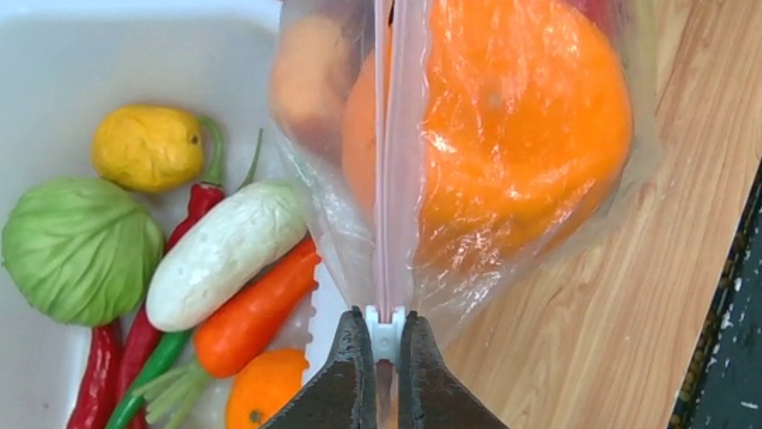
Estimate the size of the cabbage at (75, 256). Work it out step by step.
Real span ≈ 9.2 cm
Endpoints: (50, 316), (108, 182)
Apparent span = √((108 - 50)² + (316 - 182)²) = 146 px
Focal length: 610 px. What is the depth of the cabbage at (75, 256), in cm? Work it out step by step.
Distance = focal length × real span / apparent span = 610 × 9.2 / 146 = 38.4 cm
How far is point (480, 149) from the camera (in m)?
0.146
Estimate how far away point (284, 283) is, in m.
0.399
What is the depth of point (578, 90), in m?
0.152
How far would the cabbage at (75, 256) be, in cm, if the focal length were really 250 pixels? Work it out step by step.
Distance = focal length × real span / apparent span = 250 × 9.2 / 146 = 15.8 cm
